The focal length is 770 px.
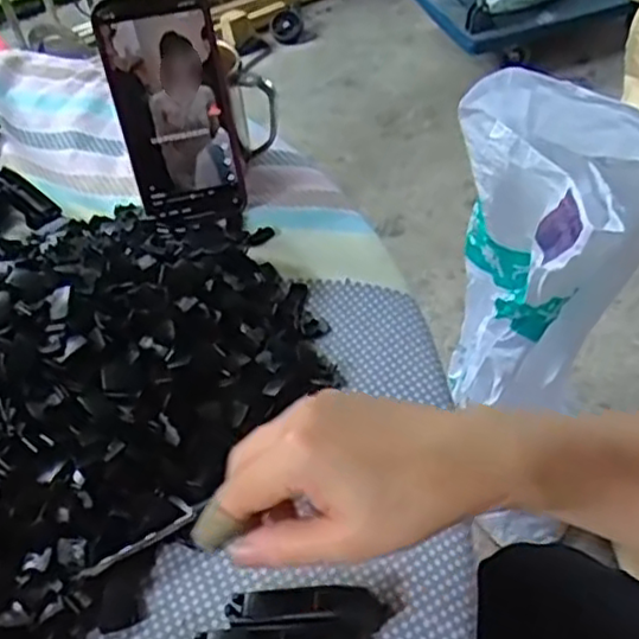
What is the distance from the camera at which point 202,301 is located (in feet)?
1.507

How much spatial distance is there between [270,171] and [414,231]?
1.222 meters

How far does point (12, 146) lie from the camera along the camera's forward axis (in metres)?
0.682

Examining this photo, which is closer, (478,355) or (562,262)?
(562,262)

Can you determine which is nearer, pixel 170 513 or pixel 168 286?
pixel 170 513

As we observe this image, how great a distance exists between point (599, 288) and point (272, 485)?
0.843 metres

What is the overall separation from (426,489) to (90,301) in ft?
0.775

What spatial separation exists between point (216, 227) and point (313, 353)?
16.0 cm

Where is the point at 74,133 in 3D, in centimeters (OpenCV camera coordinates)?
(-21.9, -16.6, 70.4)

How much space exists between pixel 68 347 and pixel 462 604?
0.805 ft

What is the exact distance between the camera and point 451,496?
0.961 feet

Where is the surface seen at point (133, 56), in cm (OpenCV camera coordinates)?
(-12.5, -17.7, 52.9)

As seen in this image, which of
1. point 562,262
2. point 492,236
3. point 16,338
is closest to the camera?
point 16,338

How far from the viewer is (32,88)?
0.771 m

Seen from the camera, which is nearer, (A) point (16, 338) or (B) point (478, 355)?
(A) point (16, 338)

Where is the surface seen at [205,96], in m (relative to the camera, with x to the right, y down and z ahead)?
(-0.080, -0.157, 0.554)

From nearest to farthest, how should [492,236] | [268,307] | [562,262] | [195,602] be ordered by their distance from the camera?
[195,602] < [268,307] < [562,262] < [492,236]

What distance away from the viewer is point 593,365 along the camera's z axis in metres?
1.467

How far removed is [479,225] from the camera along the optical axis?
3.355 ft

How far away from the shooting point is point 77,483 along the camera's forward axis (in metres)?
0.390

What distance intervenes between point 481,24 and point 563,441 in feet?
7.358

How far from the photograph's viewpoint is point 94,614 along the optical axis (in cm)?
37.1

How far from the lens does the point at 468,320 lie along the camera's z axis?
120.8 centimetres
